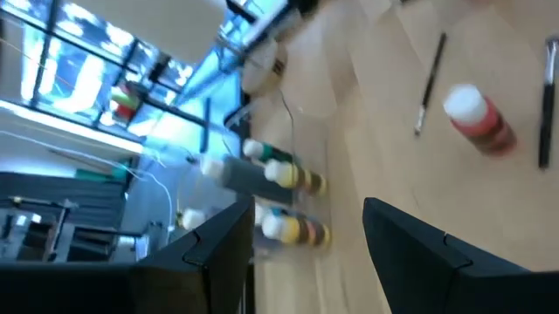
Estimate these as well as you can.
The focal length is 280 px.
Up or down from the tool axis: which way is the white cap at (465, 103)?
Move the gripper up.

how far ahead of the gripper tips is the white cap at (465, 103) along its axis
I'd say 13.1 cm.

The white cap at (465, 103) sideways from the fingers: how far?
13.6 cm to the right, approximately.

